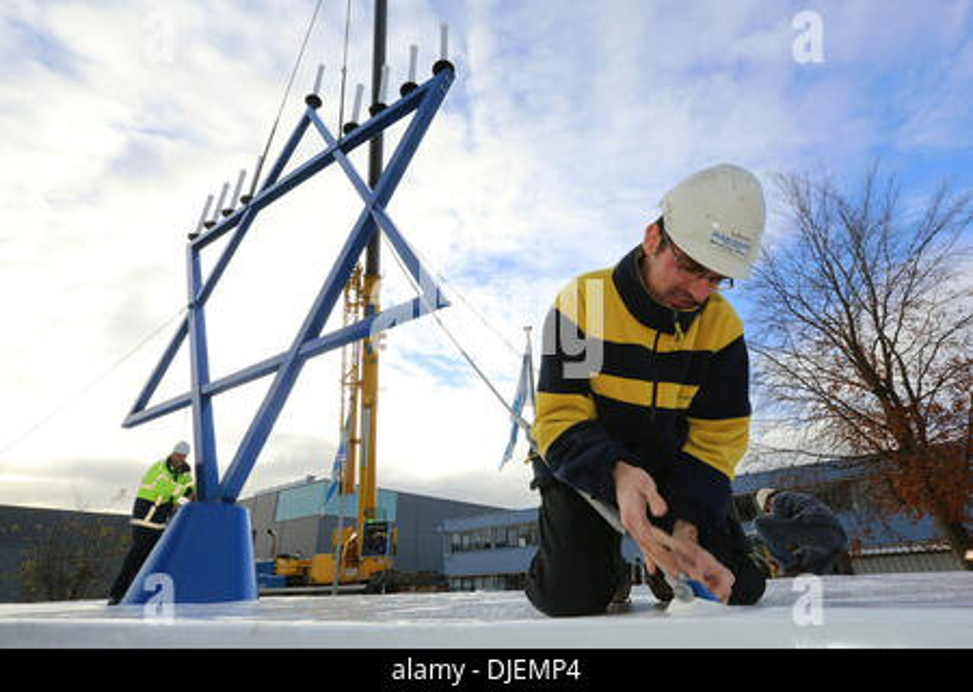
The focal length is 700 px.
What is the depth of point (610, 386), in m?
1.791
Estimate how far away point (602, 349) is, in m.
1.772
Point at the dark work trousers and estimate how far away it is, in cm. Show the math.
Location: (600, 561)
Endpoints: (537, 552), (762, 574)
Span in pixels = sqrt((762 - 537)**2 + (574 - 552)**2) = 226 px
Actual span ~ 58.1 cm
Depth = focal length * actual span / span in pixels = 700 * 58.1 / 226 = 180.0 cm
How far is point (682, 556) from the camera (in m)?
1.454
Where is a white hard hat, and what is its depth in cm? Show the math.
Location: (716, 219)
Endpoints: (699, 171), (742, 277)
Span in pixels = sqrt((742 - 699)**2 + (277 - 171)**2) = 114 px
Actual span ~ 25.5 cm
Depth = focal length * actual span / span in pixels = 700 * 25.5 / 114 = 156.6 cm
